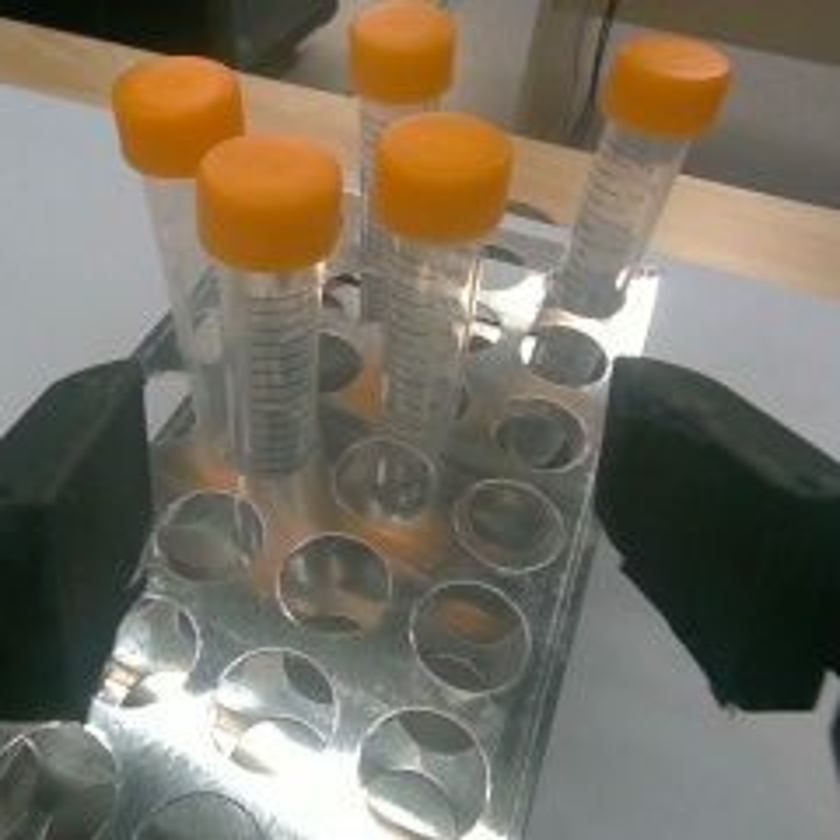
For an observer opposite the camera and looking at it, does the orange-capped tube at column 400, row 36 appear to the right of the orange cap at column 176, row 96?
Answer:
no
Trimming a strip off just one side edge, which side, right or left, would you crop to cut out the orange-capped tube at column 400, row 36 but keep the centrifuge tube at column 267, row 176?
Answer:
right
